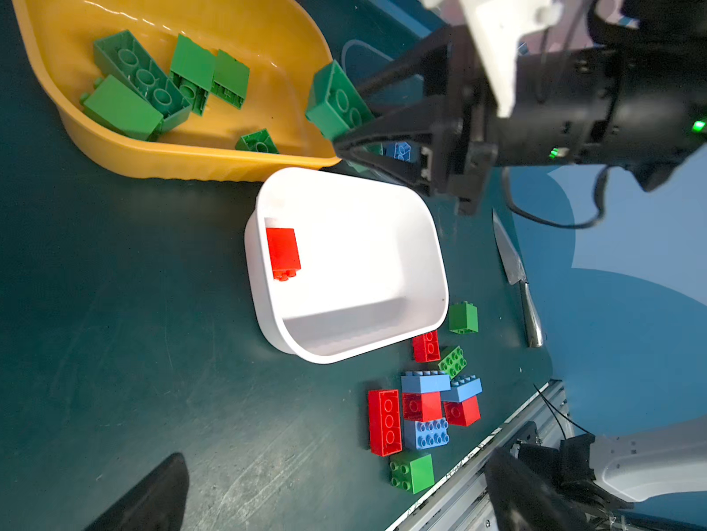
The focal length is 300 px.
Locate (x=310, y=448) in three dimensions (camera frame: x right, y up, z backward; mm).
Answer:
(-43, -169, -280)

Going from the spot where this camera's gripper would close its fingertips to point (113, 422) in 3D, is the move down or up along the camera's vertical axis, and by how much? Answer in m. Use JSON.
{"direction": "down", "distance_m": 0.043}

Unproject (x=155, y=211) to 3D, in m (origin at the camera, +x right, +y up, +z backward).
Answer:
(-0.164, 0.041, -0.241)

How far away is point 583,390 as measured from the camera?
2.300ft

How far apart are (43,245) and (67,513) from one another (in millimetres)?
163

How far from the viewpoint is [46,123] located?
0.21 metres

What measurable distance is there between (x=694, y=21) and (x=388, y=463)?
38.7cm

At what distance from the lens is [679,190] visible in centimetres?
59.8

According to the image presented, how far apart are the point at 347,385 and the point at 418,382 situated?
0.10m

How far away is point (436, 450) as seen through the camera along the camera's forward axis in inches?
15.75

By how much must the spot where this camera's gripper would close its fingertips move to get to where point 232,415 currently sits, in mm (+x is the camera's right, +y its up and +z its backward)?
(-98, -61, -152)

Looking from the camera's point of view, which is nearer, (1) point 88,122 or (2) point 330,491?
(1) point 88,122

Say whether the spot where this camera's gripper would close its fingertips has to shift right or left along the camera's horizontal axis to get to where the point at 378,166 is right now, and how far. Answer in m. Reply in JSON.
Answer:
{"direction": "right", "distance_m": 0.022}

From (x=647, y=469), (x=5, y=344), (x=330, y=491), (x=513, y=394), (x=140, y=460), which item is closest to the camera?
(x=5, y=344)

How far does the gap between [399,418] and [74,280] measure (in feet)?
1.08

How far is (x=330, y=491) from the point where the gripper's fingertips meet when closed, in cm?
24.8

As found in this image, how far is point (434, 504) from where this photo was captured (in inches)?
14.77

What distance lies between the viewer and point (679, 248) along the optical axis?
0.60m

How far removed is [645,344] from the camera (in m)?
0.63

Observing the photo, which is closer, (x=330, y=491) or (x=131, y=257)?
(x=131, y=257)

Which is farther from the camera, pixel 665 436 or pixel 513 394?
pixel 513 394

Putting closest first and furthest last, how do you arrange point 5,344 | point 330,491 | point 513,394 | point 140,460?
point 5,344 → point 140,460 → point 330,491 → point 513,394

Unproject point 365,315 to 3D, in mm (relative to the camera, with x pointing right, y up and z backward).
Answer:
(14, -60, -365)

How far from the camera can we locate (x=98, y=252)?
20.9cm

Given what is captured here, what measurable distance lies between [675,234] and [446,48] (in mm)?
690

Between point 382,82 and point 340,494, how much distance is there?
344 mm

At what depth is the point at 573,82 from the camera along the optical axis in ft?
0.55
